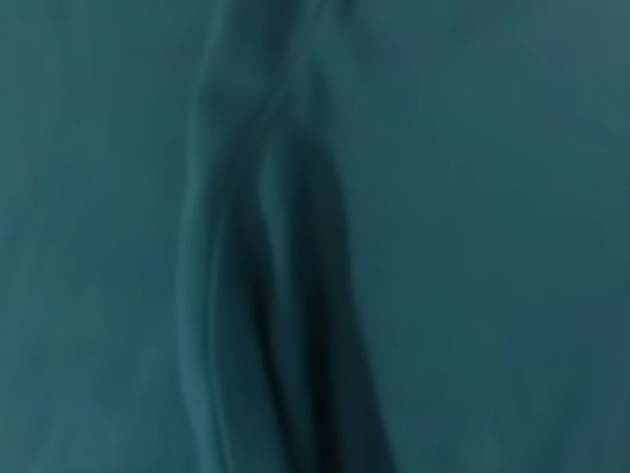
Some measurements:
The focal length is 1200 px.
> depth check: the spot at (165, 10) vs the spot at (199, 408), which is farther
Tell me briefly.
Looks like the spot at (165, 10).
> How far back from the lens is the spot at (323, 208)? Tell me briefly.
Around 24.6cm.
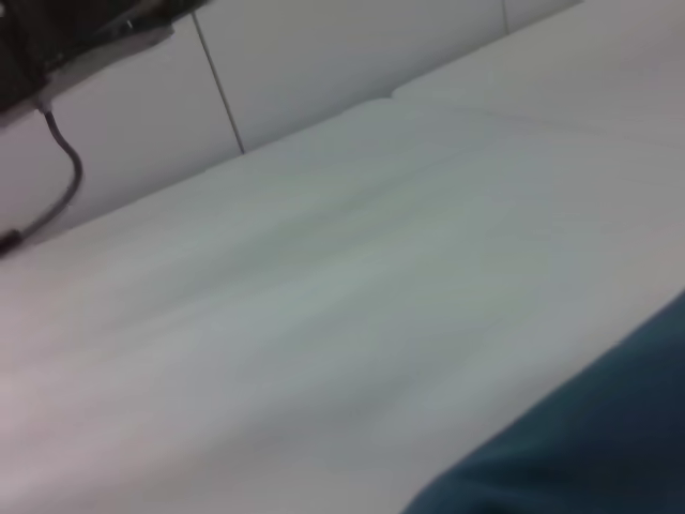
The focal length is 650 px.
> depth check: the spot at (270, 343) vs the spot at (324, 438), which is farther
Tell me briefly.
Looks like the spot at (270, 343).
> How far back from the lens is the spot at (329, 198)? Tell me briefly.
Around 54.3cm.
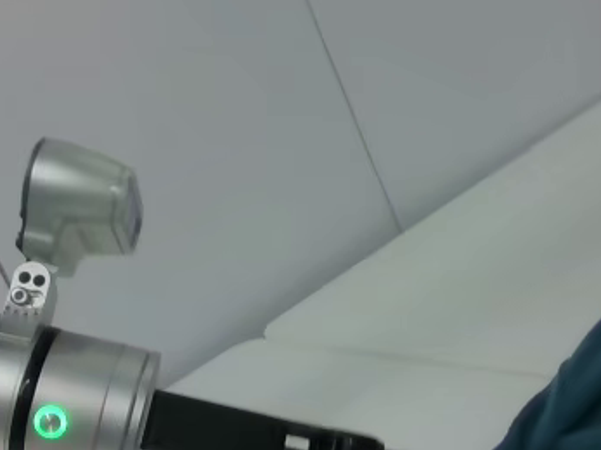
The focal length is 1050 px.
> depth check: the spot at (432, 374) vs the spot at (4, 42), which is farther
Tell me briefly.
Looks like the spot at (4, 42).
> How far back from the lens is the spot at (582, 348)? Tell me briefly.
Around 66.0cm.
